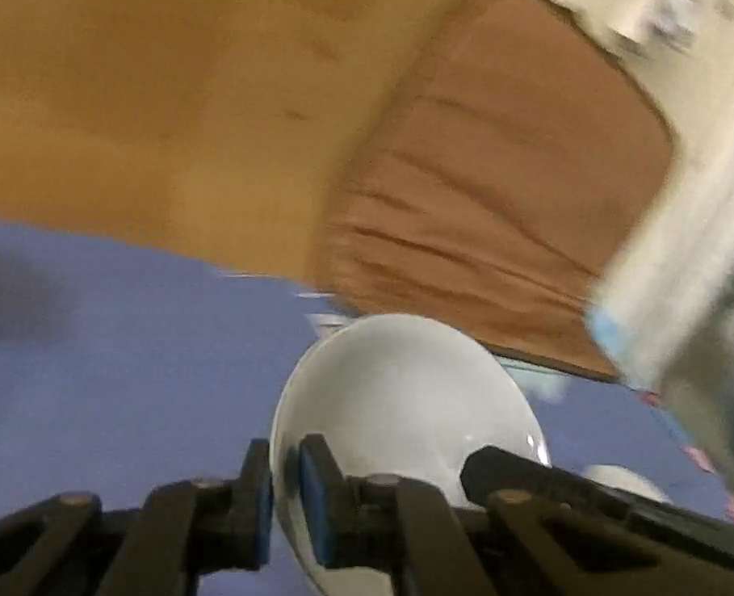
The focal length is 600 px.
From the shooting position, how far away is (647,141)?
0.582m

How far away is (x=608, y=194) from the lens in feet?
1.977

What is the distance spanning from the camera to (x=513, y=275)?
1.977 feet

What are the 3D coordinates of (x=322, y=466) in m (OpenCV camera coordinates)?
(-0.009, 0.035, 0.120)

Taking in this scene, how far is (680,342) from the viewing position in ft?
2.385

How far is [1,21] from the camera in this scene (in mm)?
313

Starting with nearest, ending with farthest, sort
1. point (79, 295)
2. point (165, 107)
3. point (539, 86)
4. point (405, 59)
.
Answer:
1. point (79, 295)
2. point (165, 107)
3. point (405, 59)
4. point (539, 86)

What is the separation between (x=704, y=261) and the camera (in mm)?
698

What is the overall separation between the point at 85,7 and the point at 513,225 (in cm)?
42.1

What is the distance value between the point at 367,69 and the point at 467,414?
0.343 meters

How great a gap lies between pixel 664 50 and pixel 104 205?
1.857 ft

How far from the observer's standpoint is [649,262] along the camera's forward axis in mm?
724

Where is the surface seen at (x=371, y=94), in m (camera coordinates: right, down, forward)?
(0.006, -0.162, 0.460)

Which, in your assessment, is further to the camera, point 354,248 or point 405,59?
point 354,248

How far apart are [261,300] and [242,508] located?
0.302 metres

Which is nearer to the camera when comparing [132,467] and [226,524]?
[226,524]

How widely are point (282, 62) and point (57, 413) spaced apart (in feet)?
0.991

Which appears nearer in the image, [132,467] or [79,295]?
[132,467]

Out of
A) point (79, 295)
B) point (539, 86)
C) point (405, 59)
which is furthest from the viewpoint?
point (539, 86)

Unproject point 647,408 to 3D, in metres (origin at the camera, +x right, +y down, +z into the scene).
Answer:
(0.297, 0.112, 0.576)

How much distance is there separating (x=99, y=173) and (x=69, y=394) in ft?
0.690

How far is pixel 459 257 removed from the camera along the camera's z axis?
557mm

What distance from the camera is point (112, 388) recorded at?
10.12 inches
